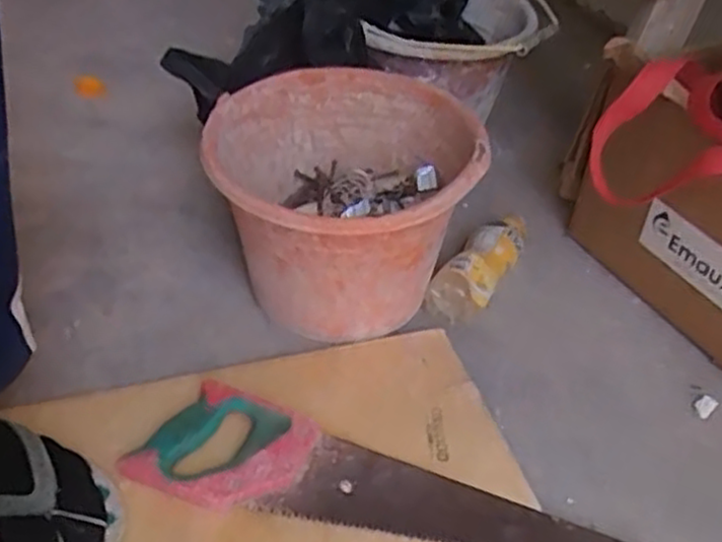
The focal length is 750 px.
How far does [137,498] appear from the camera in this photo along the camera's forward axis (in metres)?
0.62

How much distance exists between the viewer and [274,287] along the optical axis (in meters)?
0.73

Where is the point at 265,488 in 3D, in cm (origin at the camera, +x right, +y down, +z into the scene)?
(-7.9, 17.8, 61.6)

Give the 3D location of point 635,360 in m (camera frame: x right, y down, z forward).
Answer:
(0.286, 0.094, 0.802)

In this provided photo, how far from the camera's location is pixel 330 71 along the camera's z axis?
0.81m

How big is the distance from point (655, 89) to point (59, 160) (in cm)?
73.1

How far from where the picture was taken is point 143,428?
665mm

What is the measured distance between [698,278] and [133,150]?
721mm

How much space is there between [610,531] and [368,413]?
8.90 inches

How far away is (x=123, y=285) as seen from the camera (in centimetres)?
82.3

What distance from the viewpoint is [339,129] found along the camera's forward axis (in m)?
0.86

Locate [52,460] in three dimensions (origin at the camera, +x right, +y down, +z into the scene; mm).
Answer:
(-249, 153, 600)

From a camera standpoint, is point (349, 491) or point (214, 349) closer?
point (349, 491)

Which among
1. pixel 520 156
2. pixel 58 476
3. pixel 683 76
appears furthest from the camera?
pixel 520 156

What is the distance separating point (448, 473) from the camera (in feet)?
2.15

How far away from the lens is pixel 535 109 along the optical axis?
119.0cm

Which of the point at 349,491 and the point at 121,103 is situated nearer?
the point at 349,491

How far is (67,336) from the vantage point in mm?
735

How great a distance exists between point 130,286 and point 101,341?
0.09 meters

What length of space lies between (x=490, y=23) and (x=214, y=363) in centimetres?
61.0

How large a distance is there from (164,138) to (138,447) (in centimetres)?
53.8

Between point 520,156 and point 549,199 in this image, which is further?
point 520,156

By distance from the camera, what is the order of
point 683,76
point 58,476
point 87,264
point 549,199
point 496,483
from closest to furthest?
point 58,476 → point 496,483 → point 683,76 → point 87,264 → point 549,199
